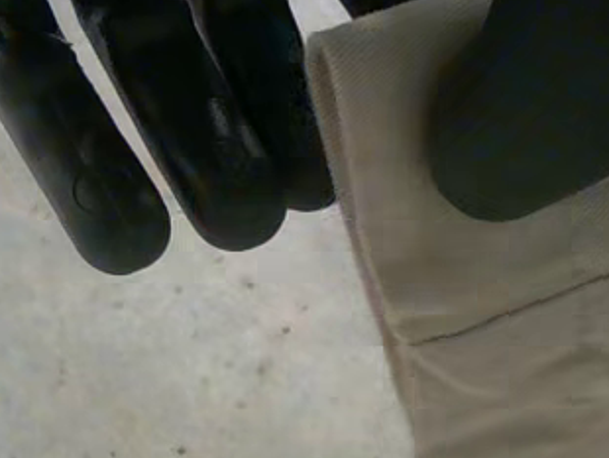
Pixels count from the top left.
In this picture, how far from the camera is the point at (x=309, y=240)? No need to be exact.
77 cm.
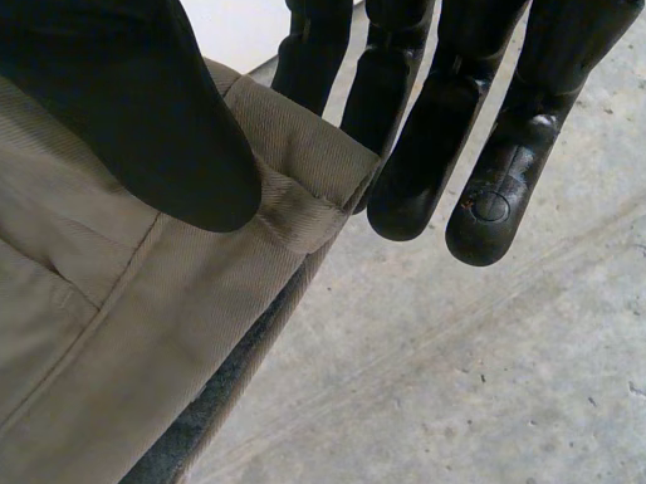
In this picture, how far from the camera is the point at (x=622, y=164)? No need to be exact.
67 cm.
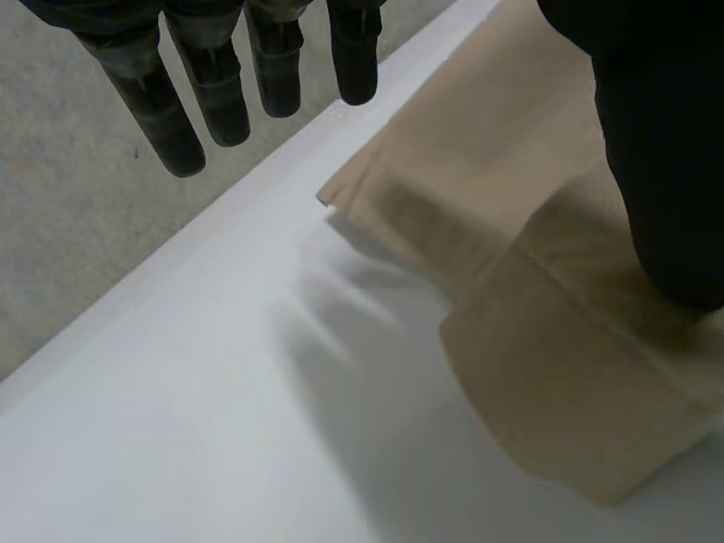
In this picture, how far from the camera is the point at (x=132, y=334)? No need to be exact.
38 cm.
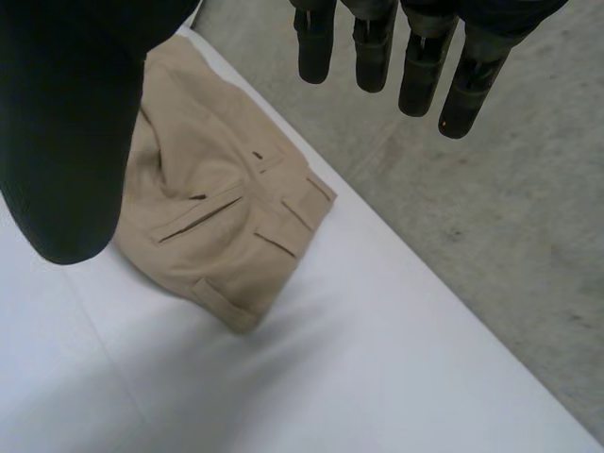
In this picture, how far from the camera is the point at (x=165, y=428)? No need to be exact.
30 cm.
